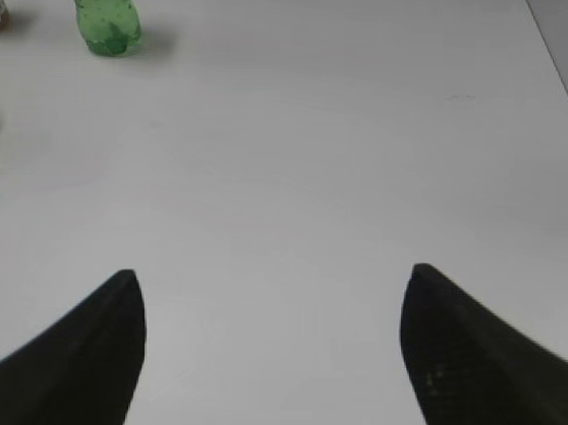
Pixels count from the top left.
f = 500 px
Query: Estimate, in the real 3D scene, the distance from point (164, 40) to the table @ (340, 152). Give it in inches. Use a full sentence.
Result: Measured in 3D, the distance from point (164, 40) to the table @ (340, 152) is 9.2 in.
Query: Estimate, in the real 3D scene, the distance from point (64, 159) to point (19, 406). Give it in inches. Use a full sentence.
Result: Measured in 3D, the distance from point (64, 159) to point (19, 406) is 15.6 in.
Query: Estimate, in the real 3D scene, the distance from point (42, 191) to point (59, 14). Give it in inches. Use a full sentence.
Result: Measured in 3D, the distance from point (42, 191) to point (59, 14) is 9.7 in.
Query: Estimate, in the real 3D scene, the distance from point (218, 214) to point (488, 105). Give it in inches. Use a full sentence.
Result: Measured in 3D, the distance from point (218, 214) to point (488, 105) is 11.4 in.
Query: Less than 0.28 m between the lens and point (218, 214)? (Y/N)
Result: N.
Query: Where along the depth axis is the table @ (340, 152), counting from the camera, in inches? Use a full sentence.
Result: Looking through the camera, the table @ (340, 152) is about 17.6 in away.
